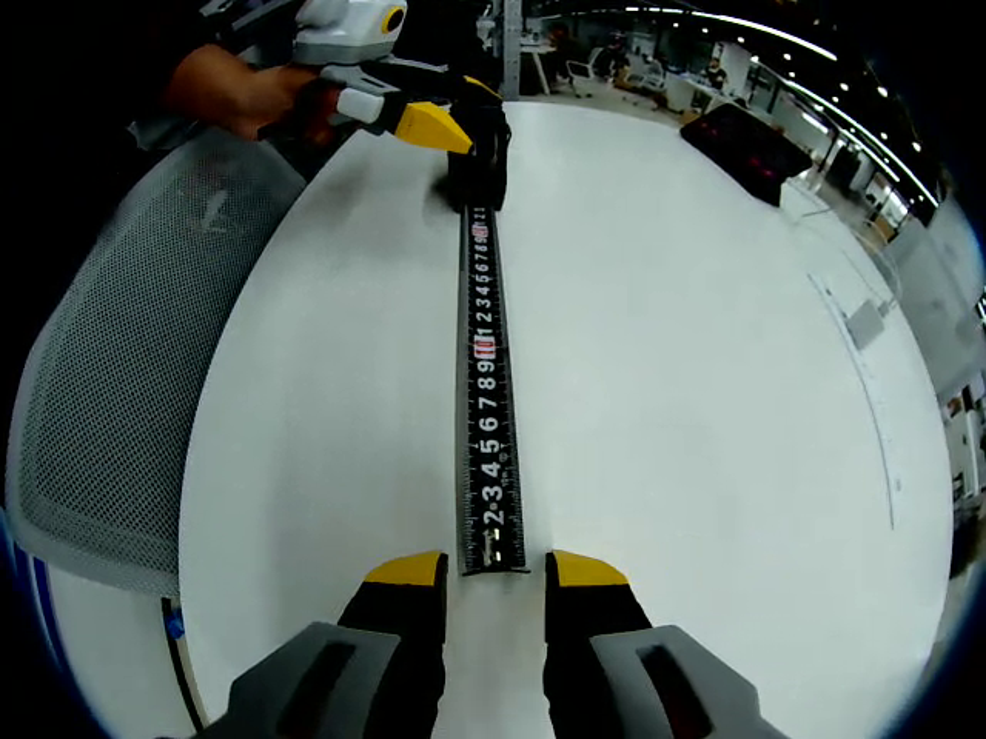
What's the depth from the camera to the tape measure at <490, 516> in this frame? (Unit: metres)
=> 0.124
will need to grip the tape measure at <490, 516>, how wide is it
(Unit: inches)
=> 0.9
